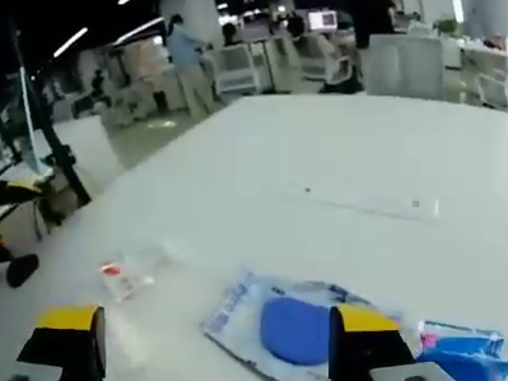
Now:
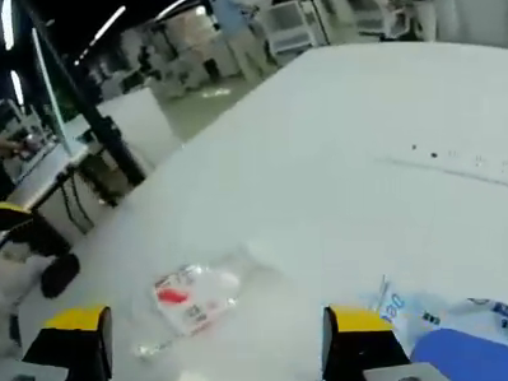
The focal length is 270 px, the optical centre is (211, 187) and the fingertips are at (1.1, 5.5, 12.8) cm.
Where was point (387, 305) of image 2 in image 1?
[245, 280]
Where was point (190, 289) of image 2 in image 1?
[122, 266]
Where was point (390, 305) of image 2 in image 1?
[248, 280]
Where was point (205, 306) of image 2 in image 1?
[132, 279]
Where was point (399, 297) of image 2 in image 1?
[253, 276]
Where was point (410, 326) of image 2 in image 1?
[261, 294]
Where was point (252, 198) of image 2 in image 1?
[172, 216]
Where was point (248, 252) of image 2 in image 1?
[165, 251]
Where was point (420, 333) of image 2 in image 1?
[267, 300]
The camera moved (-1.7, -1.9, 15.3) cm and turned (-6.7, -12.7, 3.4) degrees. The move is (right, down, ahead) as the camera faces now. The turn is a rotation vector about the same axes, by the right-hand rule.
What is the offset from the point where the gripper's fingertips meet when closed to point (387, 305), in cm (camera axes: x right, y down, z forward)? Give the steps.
Same point in image 1: (245, 280)
Lens distortion: too large to triangulate
Estimated depth ≈ 16.4 cm
Right of the camera ≈ 13.9 cm
Down from the camera ≈ 9.2 cm
Offset = (right, down, depth) − fingertips = (13.9, 9.2, 16.4) − (1.1, 5.5, 12.8) = (12.8, 3.7, 3.6) cm
Is that point where the fingertips would close? no
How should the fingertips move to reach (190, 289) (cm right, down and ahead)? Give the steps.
Same point in image 1: (122, 266)
Lens distortion: small
Corrected for the turn = (122, 266) rotated by (6.7, 12.7, -3.4) degrees = (190, 233)
Shift in y = 233 − 289 = -56 px
Pixels from centre = 233 − 187 = 46 px
Depth = (focal length × move down − pixels from centre × move ahead) / shift = (270 × (-1.9) − 46 × 15.3) / (-56) = (-513 − 703.8) / (-56) = -1216.8 / (-56) = 21.7 cm
Right of the camera ≈ -1.8 cm
Down from the camera ≈ 8.7 cm
Offset = (right, down, depth) − fingertips = (-1.8, 8.7, 21.7) − (1.1, 5.5, 12.8) = (-2.9, 3.2, 8.9) cm
Is that point where the fingertips would close? no
